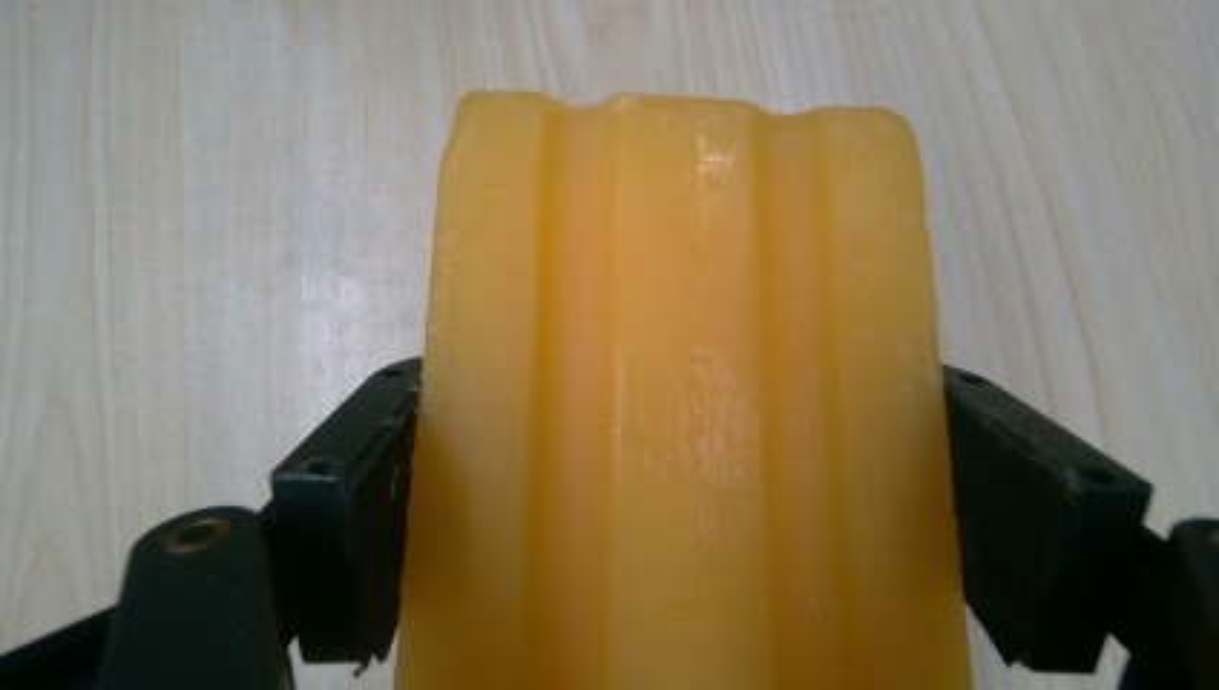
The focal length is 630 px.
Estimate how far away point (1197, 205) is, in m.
0.196
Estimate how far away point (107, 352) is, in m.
0.181
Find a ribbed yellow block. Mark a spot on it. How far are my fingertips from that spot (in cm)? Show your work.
Where the fingertips would meet: at (657, 381), depth ≈ 11.2 cm
Ribbed yellow block: at (682, 533), depth ≈ 7.3 cm
Ahead = object depth - fingertip depth = 7.3 - 11.2 = -3.9 cm
Right of the fingertips ≈ 0.0 cm
Down from the fingertips ≈ 1.6 cm
Distance = √(ahead² + right² + down²) = √((-3.9)² + 0.0² + 1.6²) = 4.2 cm
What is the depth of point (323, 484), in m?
0.062
